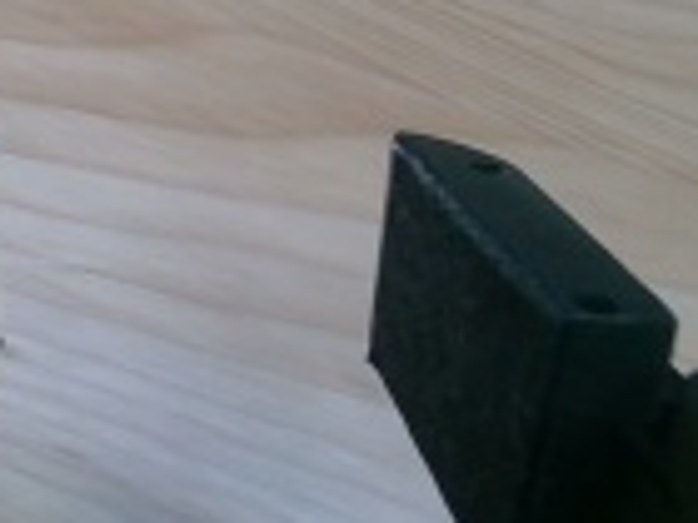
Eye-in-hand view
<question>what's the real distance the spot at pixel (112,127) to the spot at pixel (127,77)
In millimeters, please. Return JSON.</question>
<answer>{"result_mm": 11}</answer>
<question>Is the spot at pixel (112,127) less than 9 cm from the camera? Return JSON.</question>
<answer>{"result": false}</answer>
